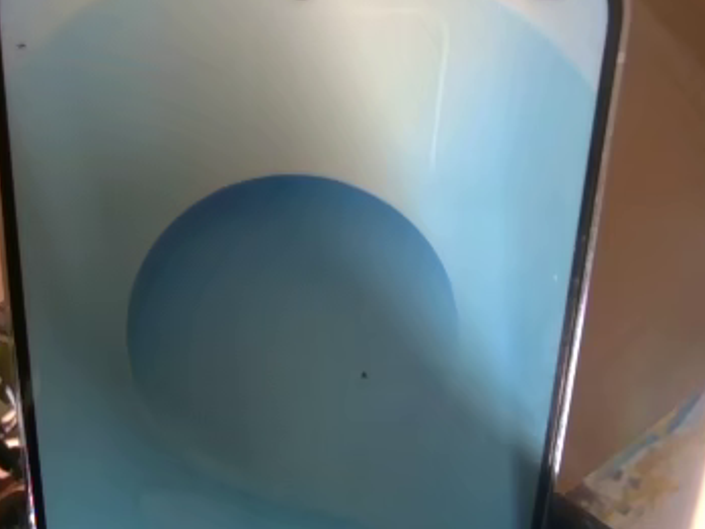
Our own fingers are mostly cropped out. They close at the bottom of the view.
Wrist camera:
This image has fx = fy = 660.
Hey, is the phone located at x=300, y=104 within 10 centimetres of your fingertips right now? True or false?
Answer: true
